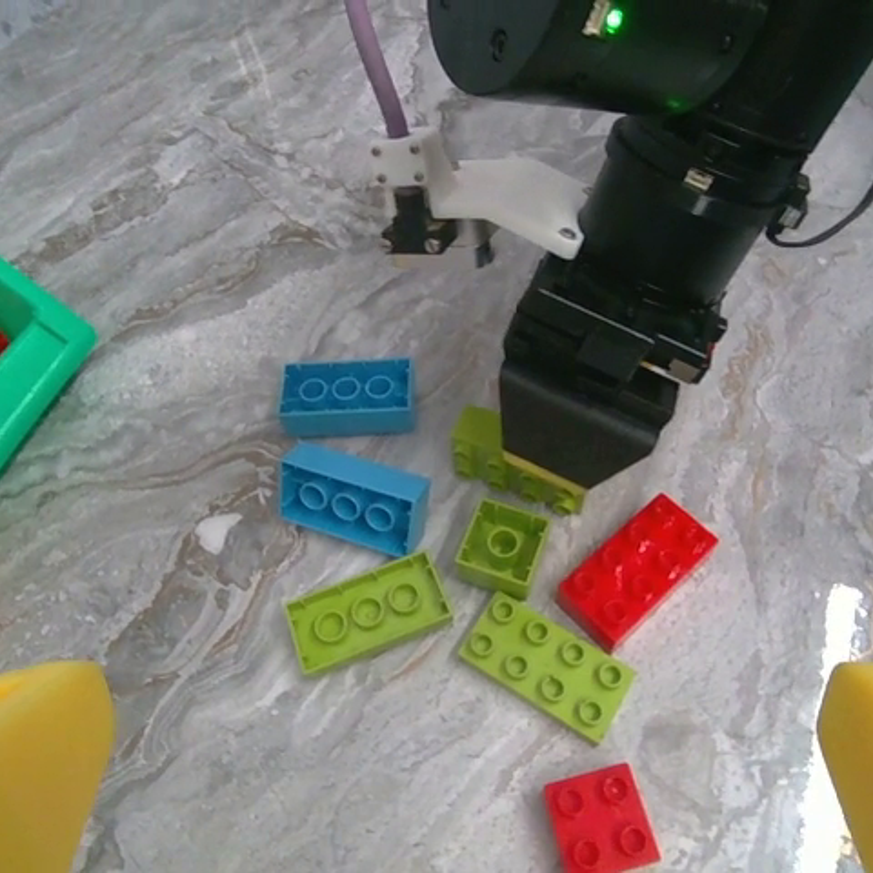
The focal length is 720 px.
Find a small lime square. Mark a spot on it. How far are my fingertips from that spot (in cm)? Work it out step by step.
Where the fingertips would meet: at (462, 706), depth: about 9.3 cm
Small lime square: at (502, 546), depth: about 30.2 cm
Forward = object depth - fingertip depth = 30.2 - 9.3 = 20.9 cm
Right of the fingertips: about 2.0 cm
Down from the fingertips: about 1.1 cm
Straight-line distance = sqrt(forward^2 + right^2 + down^2) = sqrt(20.9^2 + 2.0^2 + 1.1^2) = 21.0 cm
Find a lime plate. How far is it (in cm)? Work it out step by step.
Position in the image: (548, 668)
Edges: (477, 621), (617, 710)
Apparent size = sqrt((617 - 477)^2 + (710 - 621)^2) = 166 px
True size: about 6.3 cm
Depth = focal length * true size / apparent size = 720 * 6.3 / 166 = 27.3 cm
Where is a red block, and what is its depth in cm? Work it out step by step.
Position in the image: (639, 568)
Edges: (606, 540), (664, 598)
Apparent size = sqrt((664 - 606)^2 + (598 - 540)^2) = 82 px
True size: about 3.2 cm
Depth = focal length * true size / apparent size = 720 * 3.2 / 82 = 28.1 cm
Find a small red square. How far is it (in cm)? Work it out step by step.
Position in the image: (601, 815)
Edges: (555, 835), (646, 811)
Apparent size = sqrt((646 - 555)^2 + (835 - 811)^2) = 94 px
True size: about 3.2 cm
Depth = focal length * true size / apparent size = 720 * 3.2 / 94 = 24.5 cm
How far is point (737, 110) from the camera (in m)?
0.192
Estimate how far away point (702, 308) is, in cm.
23.7
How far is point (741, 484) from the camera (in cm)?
32.8
